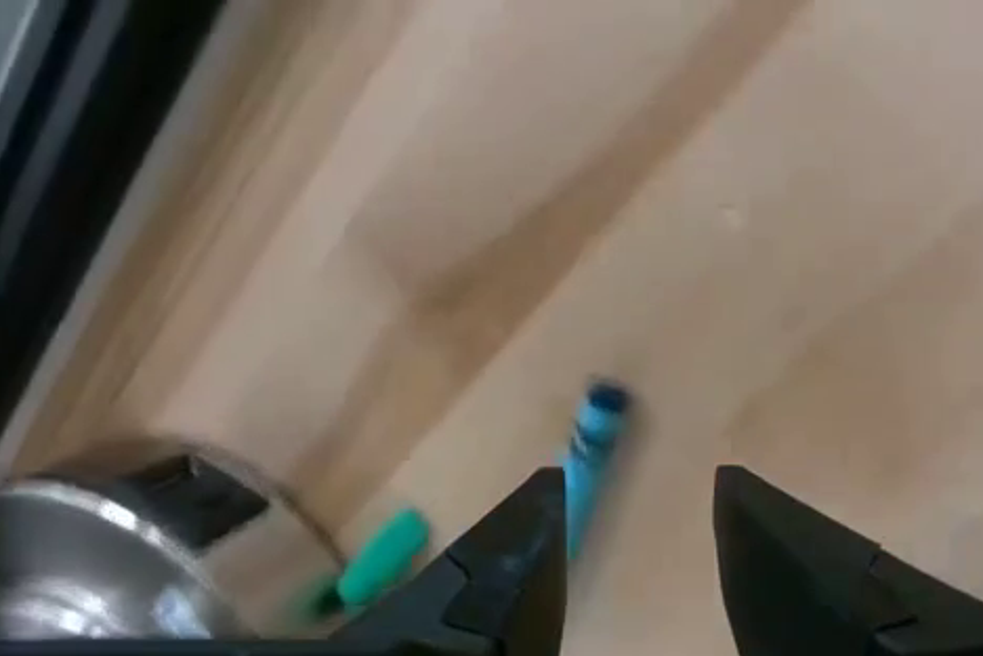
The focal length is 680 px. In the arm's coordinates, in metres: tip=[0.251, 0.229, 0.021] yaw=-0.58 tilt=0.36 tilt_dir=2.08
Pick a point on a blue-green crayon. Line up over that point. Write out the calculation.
Blue-green crayon: pixel (595, 438)
Where the gripper would land: (679, 454)
Error right in the image ≈ -0.015 m
Error up in the image ≈ 0.003 m
Image right, in the arm's axes = (cos(yaw), sin(yaw)) = (cos(-0.58), sin(-0.58)) = (0.836, -0.548)
Image up, in the arm's axes = (-sin(yaw), cos(yaw)) = (0.548, 0.836)
Move = error right × image right + error up × image up = -0.015 × (0.836, -0.548) + 0.003 × (0.548, 0.836) = (-0.011, 0.011) m
Target = tip + move = (0.251, 0.229) + (-0.011, 0.011) = (0.240, 0.240) m
Distance to move = √((-0.011)² + 0.011²) = 0.016 m
Already lined up (within 0.02 m)? 0.016 < 0.02, so yes
